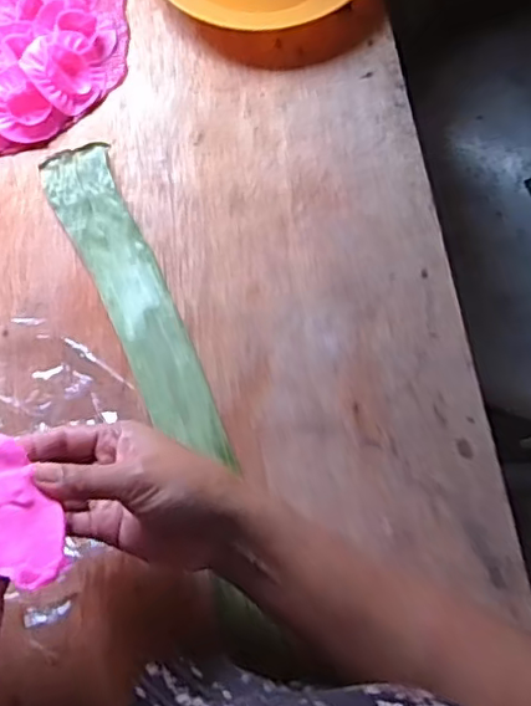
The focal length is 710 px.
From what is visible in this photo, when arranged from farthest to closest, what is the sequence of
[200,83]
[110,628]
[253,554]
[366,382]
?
[200,83] → [366,382] → [110,628] → [253,554]

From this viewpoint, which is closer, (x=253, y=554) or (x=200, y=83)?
(x=253, y=554)

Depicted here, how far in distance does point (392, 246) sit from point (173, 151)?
200mm

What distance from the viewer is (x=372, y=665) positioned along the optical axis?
0.44 meters

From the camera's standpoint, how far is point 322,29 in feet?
2.06

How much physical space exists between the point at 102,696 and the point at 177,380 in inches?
7.97

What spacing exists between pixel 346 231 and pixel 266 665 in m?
0.31

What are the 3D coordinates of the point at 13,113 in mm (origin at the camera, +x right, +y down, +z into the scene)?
(-219, -207, 573)

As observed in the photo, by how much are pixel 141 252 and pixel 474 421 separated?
0.28 meters

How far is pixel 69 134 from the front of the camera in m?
0.59

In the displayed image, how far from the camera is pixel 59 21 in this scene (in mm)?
592

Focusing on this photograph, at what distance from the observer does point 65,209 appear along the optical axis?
1.856 feet

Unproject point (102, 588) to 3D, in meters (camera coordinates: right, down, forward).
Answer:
(-0.110, 0.152, 0.499)

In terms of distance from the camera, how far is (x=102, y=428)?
1.496ft

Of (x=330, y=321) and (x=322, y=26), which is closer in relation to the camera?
(x=330, y=321)

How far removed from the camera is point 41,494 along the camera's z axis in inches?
16.10

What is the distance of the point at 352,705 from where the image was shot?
1.134 feet

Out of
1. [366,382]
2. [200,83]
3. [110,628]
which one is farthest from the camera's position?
[200,83]

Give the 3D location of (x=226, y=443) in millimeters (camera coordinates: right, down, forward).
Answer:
(-30, 61, 533)

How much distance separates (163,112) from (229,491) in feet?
1.13

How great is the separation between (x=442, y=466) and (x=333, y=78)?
0.33 meters

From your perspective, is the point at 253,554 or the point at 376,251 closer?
the point at 253,554

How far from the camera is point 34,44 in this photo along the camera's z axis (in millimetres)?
584
